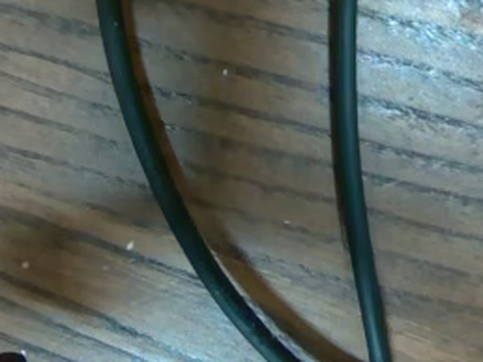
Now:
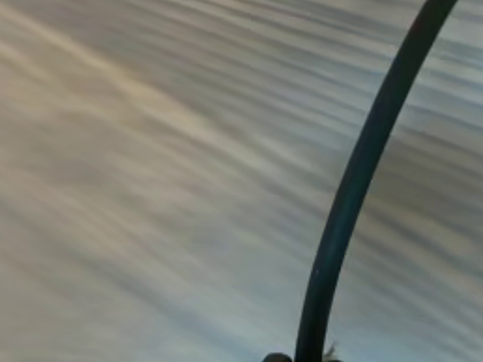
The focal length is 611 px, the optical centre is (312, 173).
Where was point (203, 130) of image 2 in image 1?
out of view
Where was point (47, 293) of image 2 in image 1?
out of view
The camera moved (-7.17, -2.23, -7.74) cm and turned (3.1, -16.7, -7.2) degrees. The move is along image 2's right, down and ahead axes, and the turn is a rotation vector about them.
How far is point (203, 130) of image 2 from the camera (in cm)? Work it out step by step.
In image 1: out of view, so can't triangulate
Depth by eye ≈ 21.4 cm
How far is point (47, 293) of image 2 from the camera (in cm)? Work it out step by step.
In image 1: out of view, so can't triangulate
Depth by eye ≈ 23.9 cm
